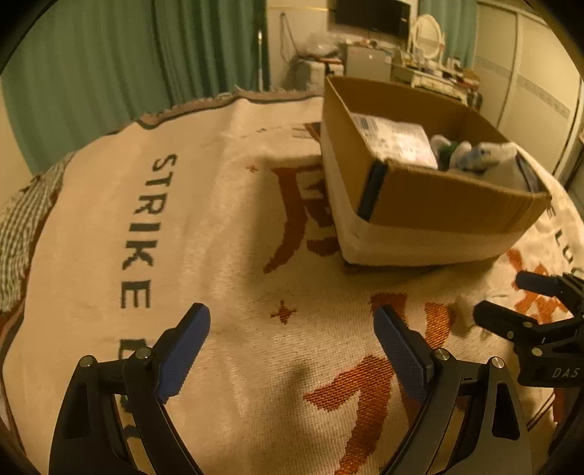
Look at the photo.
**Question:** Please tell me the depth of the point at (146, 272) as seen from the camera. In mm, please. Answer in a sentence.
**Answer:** The point at (146, 272) sits about 182 mm away.

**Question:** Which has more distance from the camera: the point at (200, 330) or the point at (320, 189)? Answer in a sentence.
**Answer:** The point at (320, 189) is farther.

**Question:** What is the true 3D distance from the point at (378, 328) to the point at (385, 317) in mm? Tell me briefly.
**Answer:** 10 mm or so.

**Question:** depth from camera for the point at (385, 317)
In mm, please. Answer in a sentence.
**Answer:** The depth is 94 mm.

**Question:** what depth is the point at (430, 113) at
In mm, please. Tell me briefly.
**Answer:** Looks like 208 mm.

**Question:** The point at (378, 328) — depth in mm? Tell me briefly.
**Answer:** Maybe 100 mm.

